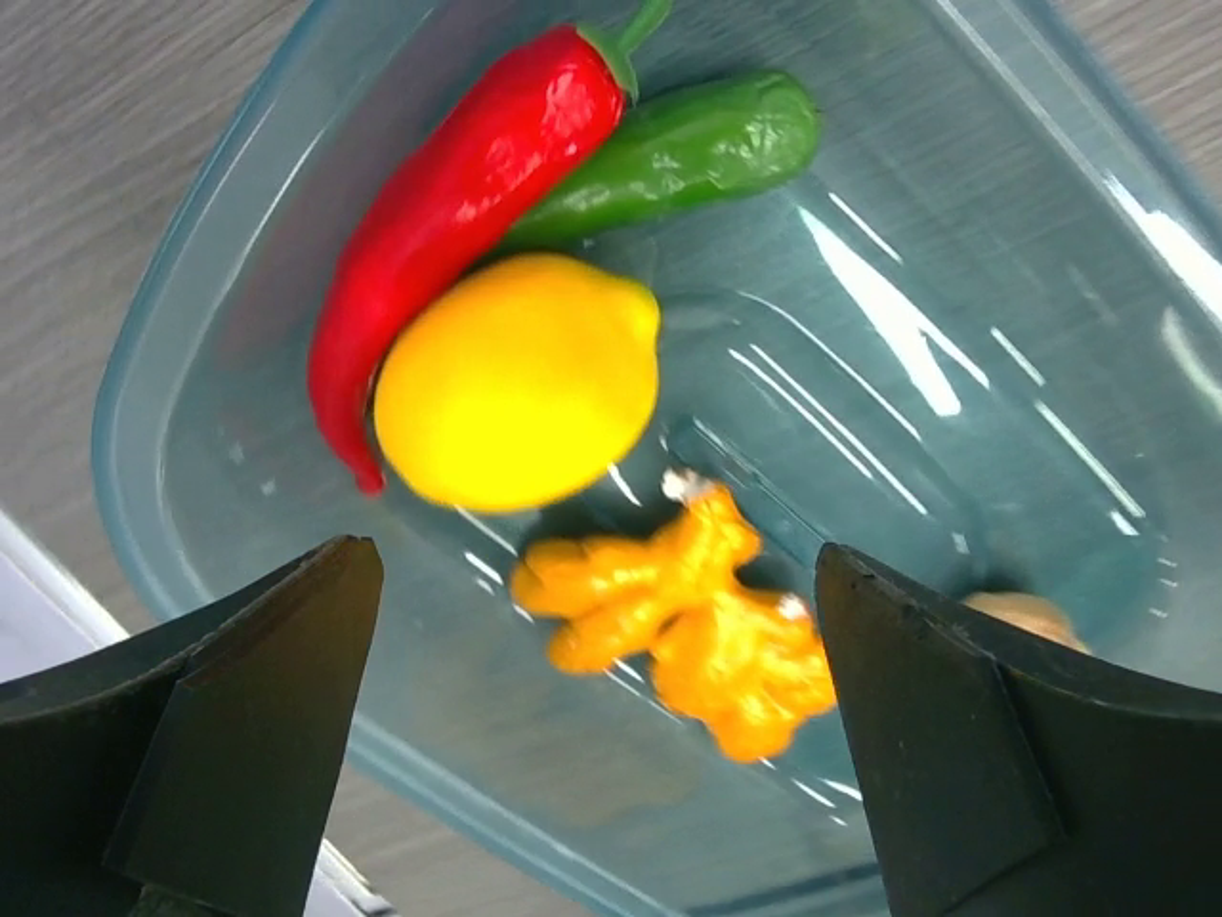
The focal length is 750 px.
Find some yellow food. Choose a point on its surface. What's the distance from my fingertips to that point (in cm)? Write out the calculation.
Where the fingertips would meet: pixel (595, 554), depth ≈ 14.9 cm
Yellow food: pixel (514, 379), depth ≈ 18.1 cm
Ahead = object depth - fingertip depth = 18.1 - 14.9 = 3.2 cm
Right of the fingertips ≈ -2.0 cm
Down from the fingertips ≈ -3.8 cm
Total distance = √(ahead² + right² + down²) = √(3.2² + (-2.0)² + (-3.8)²) = 5.4 cm
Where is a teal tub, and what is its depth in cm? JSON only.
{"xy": [249, 268], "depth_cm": 16.6}
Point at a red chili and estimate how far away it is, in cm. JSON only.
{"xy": [451, 201], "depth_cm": 17.4}
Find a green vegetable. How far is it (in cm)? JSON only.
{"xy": [688, 149], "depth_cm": 18.6}
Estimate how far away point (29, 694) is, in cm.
7.3
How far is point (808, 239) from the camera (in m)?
0.225
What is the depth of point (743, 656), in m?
0.263
